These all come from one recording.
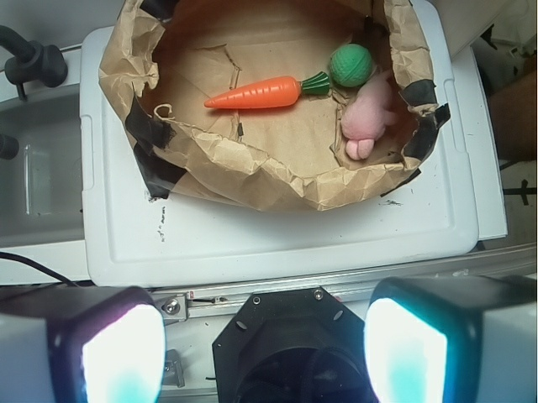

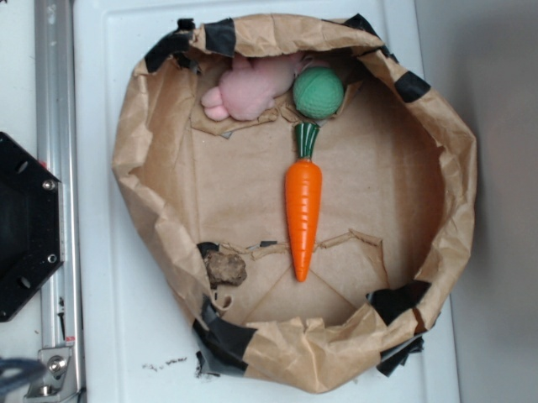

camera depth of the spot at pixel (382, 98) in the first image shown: 24.9 cm
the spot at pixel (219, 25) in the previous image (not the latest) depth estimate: 27.7 cm
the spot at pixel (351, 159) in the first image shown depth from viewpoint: 27.2 cm
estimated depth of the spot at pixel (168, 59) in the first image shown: 28.3 cm
